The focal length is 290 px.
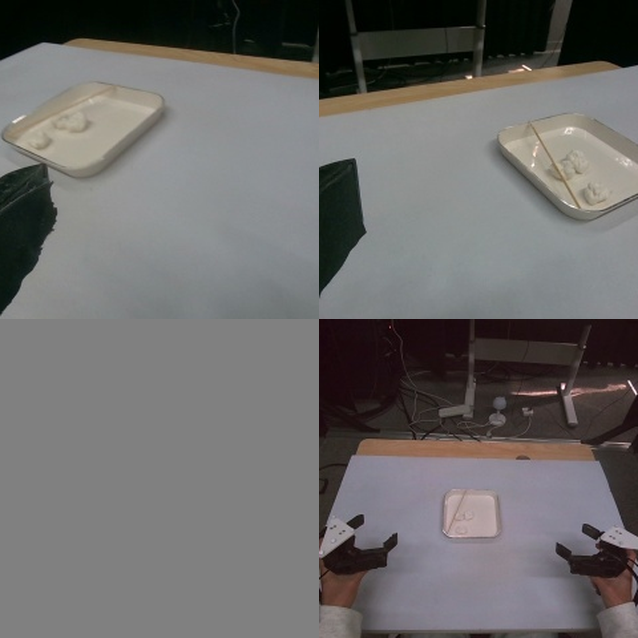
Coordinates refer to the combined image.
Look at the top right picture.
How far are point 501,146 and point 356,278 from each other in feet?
0.62

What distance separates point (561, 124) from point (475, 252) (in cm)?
23.1

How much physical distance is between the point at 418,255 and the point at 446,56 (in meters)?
2.18

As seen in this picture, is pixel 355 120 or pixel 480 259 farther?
pixel 355 120

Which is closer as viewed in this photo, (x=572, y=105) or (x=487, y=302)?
(x=487, y=302)

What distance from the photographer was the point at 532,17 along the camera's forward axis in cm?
227.8

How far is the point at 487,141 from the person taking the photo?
35.4 cm

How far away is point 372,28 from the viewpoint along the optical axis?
1.63 m

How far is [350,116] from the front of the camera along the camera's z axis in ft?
1.23

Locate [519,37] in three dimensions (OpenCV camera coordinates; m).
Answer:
(0.327, -0.986, 2.333)

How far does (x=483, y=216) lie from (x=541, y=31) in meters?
2.44

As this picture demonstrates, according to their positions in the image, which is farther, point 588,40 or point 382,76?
point 382,76

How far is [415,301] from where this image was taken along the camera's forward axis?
0.628ft

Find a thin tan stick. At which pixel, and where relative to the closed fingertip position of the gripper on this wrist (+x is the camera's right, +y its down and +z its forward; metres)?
(552, 160), offset (0.073, -0.006, 0.208)

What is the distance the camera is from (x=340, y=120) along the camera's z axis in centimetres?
36.6

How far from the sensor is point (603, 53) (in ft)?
3.73

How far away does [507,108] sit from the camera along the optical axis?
0.43 m

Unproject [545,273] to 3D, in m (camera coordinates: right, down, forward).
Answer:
(0.050, 0.086, 0.217)
